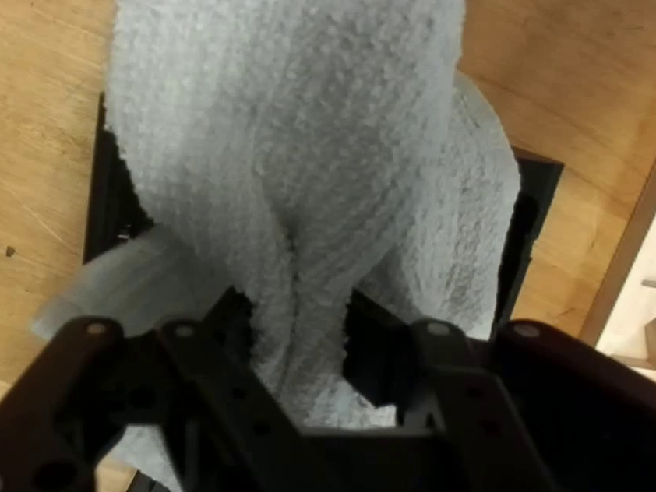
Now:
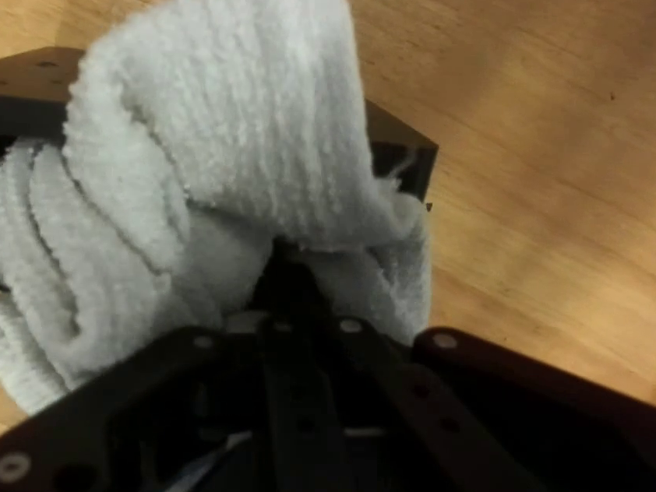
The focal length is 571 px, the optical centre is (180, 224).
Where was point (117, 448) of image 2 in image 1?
on the gripper
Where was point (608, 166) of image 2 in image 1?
[526, 58]
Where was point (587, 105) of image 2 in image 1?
out of view
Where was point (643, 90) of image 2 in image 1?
out of view
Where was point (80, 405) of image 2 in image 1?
on the gripper
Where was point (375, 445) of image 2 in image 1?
on the gripper
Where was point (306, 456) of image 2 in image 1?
on the gripper
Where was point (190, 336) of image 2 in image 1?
on the gripper
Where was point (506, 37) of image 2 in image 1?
out of view
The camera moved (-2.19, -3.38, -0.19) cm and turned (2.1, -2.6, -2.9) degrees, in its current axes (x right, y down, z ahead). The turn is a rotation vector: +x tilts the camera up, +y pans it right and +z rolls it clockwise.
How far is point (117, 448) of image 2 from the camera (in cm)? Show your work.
Match in image 1: it moves with the camera, so can't triangulate
Depth by eye ≈ 9.4 cm
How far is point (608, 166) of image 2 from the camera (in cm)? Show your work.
Match in image 1: (526, 58)
Lens distortion: small
With the camera's turn undone = (526, 58) rotated by (-2.1, 2.6, 2.9) degrees = (567, 95)
Disparity in y = 95 - 166 = -71 px
Pixels from centre = 95 - 224 = -129 px
Depth = (focal length · move down - pixels from centre · move ahead) / disparity = (571 · (-3.38) - (-129) · (-0.19)) / (-71) = (-1929.98 - 24.51) / (-71) = -1954.49 / (-71) = 27.5 cm
